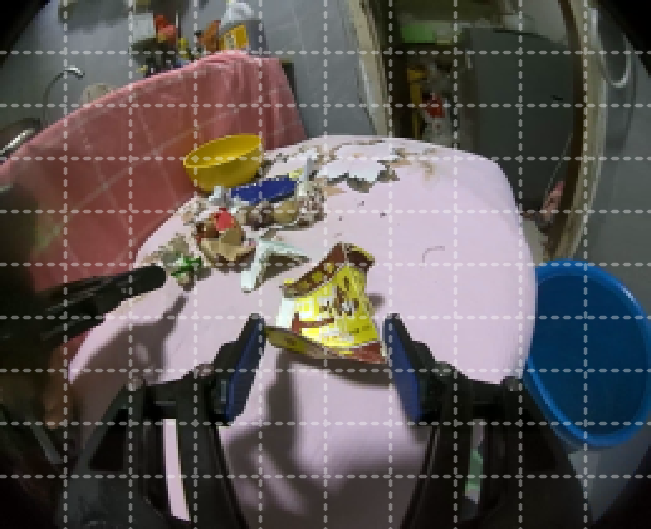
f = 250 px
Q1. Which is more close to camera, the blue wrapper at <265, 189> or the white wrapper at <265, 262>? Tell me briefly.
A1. Going with the white wrapper.

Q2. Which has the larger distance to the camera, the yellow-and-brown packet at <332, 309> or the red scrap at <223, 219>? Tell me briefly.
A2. The red scrap is farther.

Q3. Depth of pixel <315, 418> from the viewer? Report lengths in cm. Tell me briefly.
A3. It's roughly 10.8 cm from the lens.

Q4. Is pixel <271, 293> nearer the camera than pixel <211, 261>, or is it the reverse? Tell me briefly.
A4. Pixel <271, 293> sits closer.

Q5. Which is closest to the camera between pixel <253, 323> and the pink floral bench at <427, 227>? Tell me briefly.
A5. Pixel <253, 323> sits closer.

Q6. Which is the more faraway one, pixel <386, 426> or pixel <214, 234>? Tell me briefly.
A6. Pixel <214, 234>.

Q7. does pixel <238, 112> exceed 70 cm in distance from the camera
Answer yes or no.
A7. no

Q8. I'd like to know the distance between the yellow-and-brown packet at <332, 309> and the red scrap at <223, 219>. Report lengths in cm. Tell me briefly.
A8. 15.0 cm

